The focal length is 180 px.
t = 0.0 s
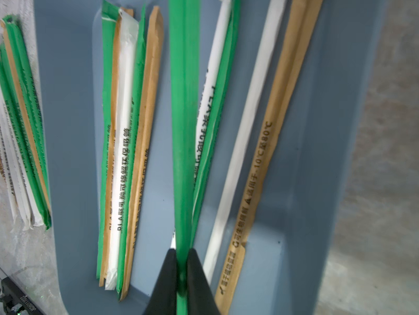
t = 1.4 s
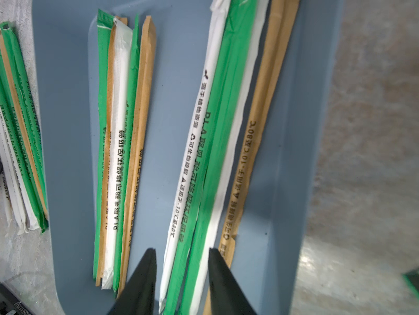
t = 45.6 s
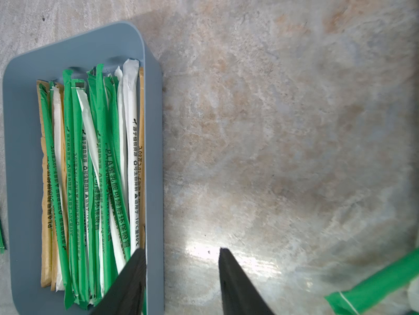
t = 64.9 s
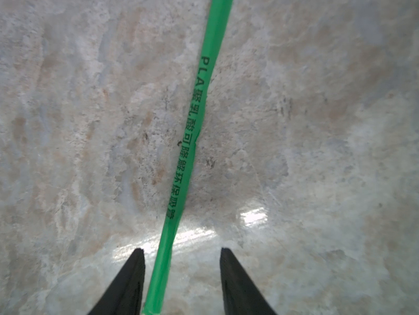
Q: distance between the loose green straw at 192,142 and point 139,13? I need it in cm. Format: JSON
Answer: {"estimate_cm": 7.4}
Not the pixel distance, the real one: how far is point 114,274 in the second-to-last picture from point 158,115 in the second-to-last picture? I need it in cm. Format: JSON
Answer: {"estimate_cm": 15.6}
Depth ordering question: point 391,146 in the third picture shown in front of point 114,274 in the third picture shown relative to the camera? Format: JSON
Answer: {"estimate": true}
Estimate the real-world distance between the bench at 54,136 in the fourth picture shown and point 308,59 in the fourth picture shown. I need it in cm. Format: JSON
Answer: {"estimate_cm": 16.0}
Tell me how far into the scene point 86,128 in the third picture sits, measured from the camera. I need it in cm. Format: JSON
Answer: {"estimate_cm": 16.1}
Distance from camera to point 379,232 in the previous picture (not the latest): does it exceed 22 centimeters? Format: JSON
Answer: {"estimate": false}
